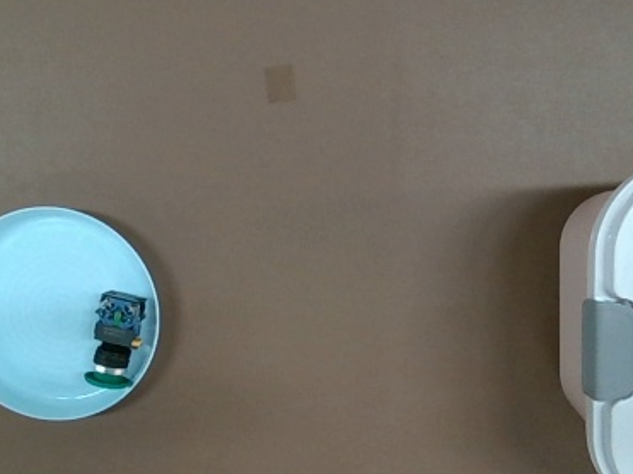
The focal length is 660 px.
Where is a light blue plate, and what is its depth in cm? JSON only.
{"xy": [29, 277], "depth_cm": 57.4}
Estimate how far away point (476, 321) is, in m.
0.572
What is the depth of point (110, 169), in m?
0.562
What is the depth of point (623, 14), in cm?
53.3
